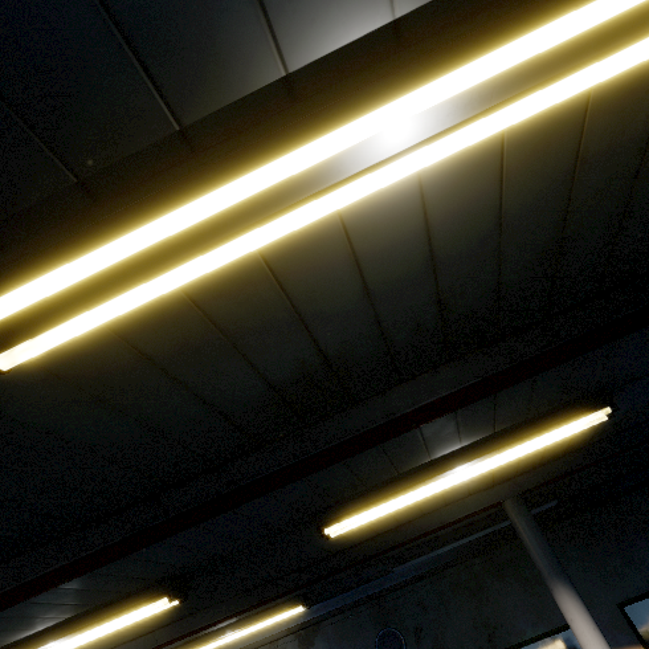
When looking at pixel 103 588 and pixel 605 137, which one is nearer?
pixel 605 137

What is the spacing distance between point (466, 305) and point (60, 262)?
6.05 feet

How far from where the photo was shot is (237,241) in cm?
131

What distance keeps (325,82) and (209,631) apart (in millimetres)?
8671

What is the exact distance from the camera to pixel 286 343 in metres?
2.05

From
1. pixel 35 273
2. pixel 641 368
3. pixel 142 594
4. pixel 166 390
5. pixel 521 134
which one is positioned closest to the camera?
pixel 35 273

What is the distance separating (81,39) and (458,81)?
3.03ft

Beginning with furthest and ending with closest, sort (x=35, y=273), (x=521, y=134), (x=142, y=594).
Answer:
(x=142, y=594)
(x=521, y=134)
(x=35, y=273)

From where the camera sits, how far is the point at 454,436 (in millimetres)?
3703

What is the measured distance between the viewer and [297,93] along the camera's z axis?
1.23 meters

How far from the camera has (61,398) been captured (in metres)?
1.86

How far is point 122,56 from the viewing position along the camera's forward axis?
1.05 m

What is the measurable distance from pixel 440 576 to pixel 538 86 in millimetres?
9314

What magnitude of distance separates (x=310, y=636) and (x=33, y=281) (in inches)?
386

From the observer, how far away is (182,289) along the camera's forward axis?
1623 mm

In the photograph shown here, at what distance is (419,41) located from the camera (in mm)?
1211

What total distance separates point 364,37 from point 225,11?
1.23 feet

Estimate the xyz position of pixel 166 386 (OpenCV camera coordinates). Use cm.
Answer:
(-75, 29, 201)

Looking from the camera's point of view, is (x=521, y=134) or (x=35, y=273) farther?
(x=521, y=134)

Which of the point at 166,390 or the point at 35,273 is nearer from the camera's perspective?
the point at 35,273

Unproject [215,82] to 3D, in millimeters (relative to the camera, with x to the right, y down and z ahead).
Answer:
(-291, -644, 1152)

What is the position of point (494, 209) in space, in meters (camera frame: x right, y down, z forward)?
(0.72, -0.48, 1.81)

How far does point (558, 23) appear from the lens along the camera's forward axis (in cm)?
111
